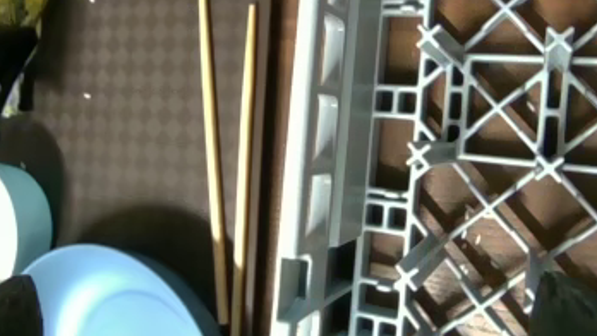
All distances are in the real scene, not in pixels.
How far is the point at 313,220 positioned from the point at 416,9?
13.7 cm

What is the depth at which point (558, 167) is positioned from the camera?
28.9 cm

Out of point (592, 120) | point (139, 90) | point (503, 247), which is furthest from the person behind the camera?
point (139, 90)

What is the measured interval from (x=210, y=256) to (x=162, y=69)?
137 mm

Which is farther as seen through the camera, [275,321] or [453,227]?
[453,227]

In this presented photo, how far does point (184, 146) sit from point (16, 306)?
0.313 metres

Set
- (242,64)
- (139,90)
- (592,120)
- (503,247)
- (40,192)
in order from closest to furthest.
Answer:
1. (592,120)
2. (503,247)
3. (242,64)
4. (139,90)
5. (40,192)

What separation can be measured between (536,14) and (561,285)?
0.252 m

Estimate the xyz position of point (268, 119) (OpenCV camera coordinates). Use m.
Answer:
(-0.020, -0.033, 0.366)

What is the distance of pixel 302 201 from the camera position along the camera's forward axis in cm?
25.9

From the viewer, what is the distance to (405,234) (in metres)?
0.321

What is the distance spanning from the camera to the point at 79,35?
0.425 m

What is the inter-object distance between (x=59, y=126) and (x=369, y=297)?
0.275 m

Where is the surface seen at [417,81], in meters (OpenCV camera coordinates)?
(0.069, -0.051, 0.321)

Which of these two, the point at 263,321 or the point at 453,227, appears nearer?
the point at 453,227

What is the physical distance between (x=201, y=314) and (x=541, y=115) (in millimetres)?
232

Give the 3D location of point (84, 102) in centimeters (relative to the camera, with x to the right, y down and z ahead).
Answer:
(-16.6, -5.1, 42.6)

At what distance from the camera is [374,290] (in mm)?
336

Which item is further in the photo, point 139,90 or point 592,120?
point 139,90

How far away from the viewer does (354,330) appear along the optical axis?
33.3cm

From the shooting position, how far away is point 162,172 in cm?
40.0

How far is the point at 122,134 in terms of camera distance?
0.413 metres

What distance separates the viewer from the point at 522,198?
0.304 meters
